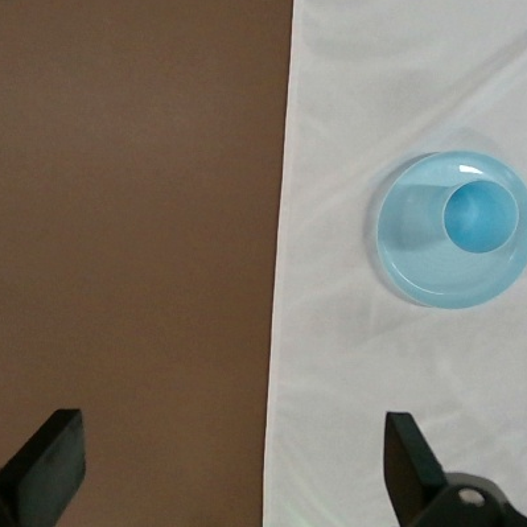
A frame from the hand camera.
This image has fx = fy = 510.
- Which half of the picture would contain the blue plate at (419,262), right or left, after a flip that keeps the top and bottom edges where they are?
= left
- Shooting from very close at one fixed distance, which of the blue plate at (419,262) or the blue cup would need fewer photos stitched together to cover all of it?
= the blue cup
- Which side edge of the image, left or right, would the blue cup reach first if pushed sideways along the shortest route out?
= right
